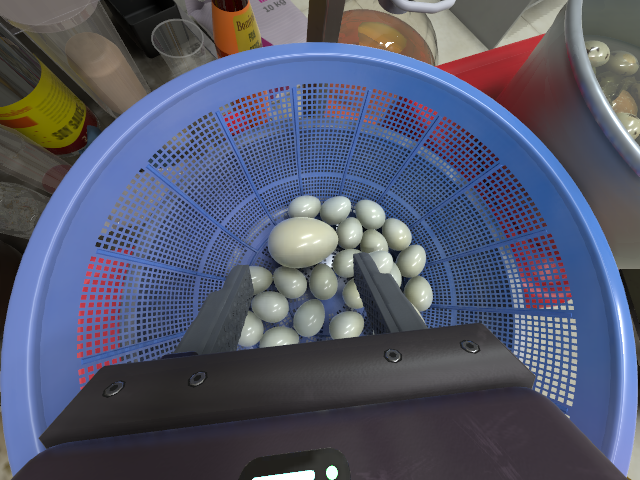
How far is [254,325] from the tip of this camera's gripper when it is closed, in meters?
0.060

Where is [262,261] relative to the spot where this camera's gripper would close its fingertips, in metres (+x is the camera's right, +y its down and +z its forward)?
(-0.039, -0.002, 0.057)

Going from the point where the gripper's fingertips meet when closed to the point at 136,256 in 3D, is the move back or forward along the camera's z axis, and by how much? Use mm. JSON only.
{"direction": "back", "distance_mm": 21}

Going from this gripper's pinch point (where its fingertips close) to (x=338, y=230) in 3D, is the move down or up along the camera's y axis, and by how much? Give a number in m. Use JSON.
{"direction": "up", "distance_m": 0.029}

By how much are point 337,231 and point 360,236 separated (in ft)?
0.065

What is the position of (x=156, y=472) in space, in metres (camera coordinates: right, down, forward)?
(-0.029, 0.042, 0.046)

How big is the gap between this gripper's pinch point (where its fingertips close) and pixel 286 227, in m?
0.043

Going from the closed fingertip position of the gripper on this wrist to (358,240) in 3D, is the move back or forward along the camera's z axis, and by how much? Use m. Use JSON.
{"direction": "forward", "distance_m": 0.051}

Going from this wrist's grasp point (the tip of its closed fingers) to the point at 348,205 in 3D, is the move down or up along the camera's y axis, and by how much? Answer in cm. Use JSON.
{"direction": "up", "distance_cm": 5.0}

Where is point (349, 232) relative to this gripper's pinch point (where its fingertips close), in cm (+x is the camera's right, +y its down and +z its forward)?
(3.5, -2.7, 4.7)

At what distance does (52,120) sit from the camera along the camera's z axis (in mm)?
398

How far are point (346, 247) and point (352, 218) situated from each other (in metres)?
0.026

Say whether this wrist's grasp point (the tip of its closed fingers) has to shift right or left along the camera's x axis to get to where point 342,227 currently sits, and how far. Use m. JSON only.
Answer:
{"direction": "right", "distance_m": 0.030}

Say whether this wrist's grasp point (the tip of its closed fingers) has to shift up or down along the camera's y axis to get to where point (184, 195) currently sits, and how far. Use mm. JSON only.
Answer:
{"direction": "up", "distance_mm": 49}

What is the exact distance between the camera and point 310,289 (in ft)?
0.672

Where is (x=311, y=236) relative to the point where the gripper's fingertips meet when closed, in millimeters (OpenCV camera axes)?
(5, -23, 25)

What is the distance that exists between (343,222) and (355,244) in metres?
0.021

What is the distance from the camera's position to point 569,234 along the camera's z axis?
0.147 m

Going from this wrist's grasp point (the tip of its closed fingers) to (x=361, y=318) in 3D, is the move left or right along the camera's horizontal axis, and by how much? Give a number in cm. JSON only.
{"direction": "right", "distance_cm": 4.4}

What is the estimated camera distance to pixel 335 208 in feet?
0.695
